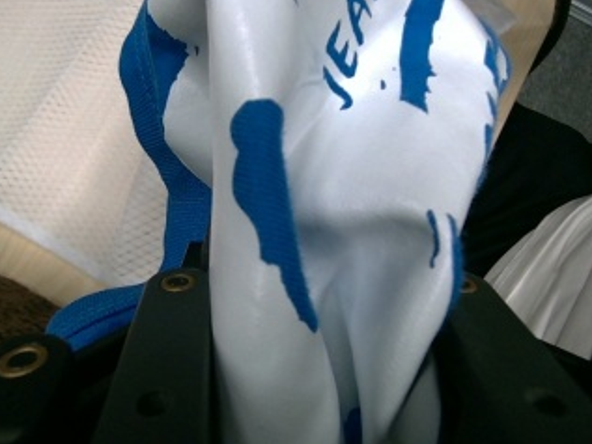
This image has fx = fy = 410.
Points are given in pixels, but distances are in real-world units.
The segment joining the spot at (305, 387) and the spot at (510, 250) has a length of 37.6 centimeters.
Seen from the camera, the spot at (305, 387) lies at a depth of 6.7 centimeters.
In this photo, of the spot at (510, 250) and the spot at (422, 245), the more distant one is the spot at (510, 250).
